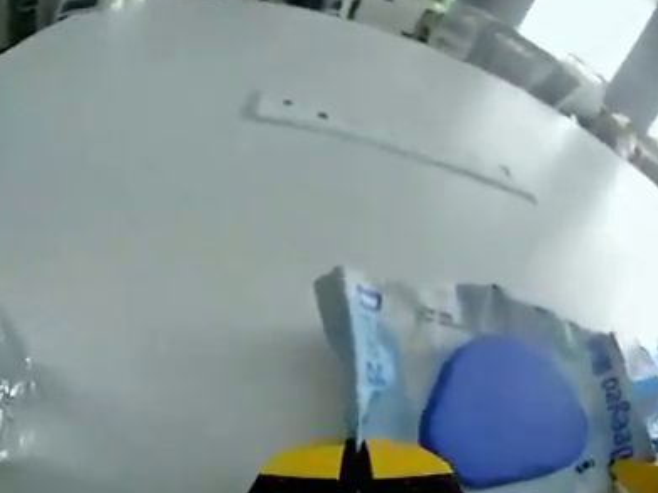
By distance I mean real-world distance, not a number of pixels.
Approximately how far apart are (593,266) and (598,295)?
0.140 feet

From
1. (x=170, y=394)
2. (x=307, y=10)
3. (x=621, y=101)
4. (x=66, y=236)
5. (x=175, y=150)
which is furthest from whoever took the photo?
(x=621, y=101)

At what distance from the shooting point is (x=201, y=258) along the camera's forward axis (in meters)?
0.167

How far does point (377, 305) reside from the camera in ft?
0.471

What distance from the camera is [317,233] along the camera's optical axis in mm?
200

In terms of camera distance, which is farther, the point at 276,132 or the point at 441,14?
the point at 441,14

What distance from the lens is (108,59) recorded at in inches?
12.11

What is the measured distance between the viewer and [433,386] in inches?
5.44

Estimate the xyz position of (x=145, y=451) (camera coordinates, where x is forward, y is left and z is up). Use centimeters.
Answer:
(10.2, 6.8, -7.2)

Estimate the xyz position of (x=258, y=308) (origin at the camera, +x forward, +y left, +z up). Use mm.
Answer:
(157, 32, -28)

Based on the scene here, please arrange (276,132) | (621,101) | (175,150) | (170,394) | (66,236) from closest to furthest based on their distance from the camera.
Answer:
1. (170,394)
2. (66,236)
3. (175,150)
4. (276,132)
5. (621,101)

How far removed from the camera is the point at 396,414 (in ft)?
0.402

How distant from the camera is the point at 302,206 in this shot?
0.213 m

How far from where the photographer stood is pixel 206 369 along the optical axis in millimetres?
131

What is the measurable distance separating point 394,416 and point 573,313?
0.625 ft

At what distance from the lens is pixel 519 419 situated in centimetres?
13.6

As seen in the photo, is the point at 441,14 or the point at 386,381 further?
the point at 441,14

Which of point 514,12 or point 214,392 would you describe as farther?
point 514,12

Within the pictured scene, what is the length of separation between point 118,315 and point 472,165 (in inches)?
12.52

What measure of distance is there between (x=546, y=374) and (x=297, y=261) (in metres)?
0.148

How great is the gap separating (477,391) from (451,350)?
0.022 meters

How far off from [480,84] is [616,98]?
98.29 inches

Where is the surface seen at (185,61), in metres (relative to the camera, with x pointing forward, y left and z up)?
(0.329, 0.155, 0.205)
